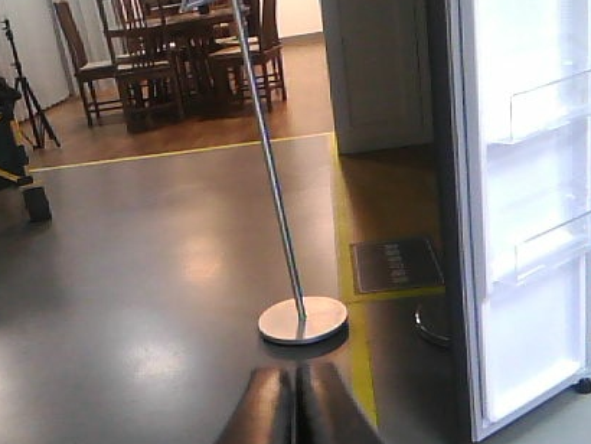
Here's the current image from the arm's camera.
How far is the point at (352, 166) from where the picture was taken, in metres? 3.73
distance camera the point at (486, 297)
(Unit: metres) 1.33
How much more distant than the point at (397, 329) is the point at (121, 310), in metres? 0.40
